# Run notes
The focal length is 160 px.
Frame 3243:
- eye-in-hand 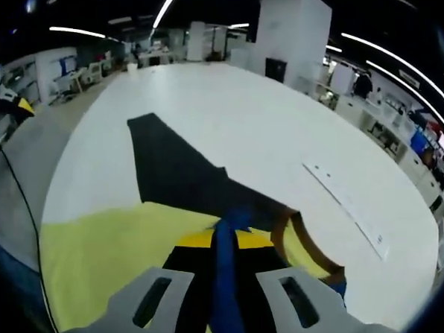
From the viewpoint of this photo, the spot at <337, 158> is 35cm away.
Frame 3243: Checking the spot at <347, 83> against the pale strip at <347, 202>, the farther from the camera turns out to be the spot at <347, 83>.
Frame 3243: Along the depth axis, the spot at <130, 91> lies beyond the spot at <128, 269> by 48cm.
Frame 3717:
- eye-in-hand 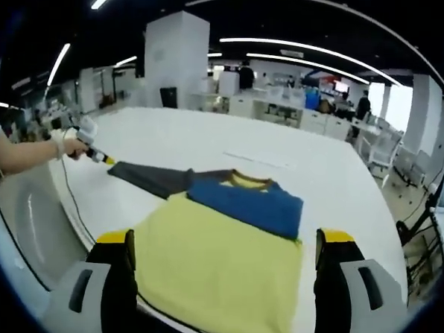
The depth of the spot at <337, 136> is 189cm.
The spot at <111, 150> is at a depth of 64cm.
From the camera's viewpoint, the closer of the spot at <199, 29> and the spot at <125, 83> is the spot at <199, 29>.
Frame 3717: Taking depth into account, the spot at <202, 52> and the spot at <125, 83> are 458cm apart.
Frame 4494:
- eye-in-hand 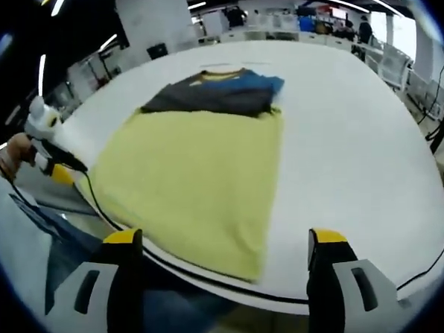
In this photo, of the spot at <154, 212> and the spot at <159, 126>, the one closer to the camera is the spot at <154, 212>.
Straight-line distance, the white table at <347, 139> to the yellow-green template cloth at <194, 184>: 22cm.
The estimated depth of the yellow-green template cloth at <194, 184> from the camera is 18cm.
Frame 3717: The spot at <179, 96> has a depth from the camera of 270cm.
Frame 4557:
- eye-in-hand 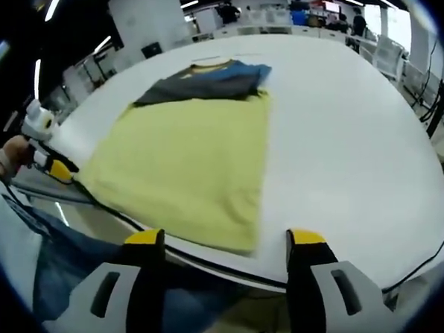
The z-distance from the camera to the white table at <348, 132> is 16cm.
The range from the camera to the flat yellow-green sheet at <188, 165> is 18cm.
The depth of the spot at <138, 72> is 77cm.
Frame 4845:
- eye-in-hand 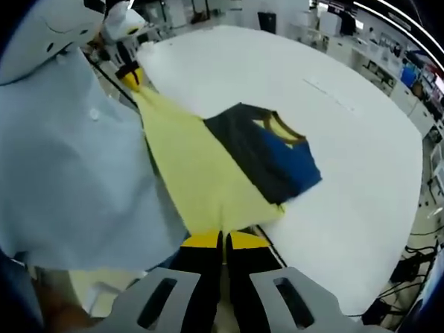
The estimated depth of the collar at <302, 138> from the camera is 40cm.
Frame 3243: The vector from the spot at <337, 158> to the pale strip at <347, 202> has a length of 16cm.
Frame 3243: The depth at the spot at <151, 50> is 395cm.
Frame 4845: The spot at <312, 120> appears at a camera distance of 43cm.
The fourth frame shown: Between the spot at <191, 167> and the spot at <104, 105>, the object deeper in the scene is the spot at <104, 105>.
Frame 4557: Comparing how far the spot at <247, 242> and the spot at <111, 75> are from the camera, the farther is the spot at <111, 75>.
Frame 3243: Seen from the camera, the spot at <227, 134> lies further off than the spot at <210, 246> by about 29cm.
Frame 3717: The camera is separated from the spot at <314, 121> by 198cm.
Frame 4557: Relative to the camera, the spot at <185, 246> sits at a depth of 13cm.
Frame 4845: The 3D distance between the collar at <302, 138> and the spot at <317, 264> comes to 33cm.
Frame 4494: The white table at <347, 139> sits 18cm from the camera.
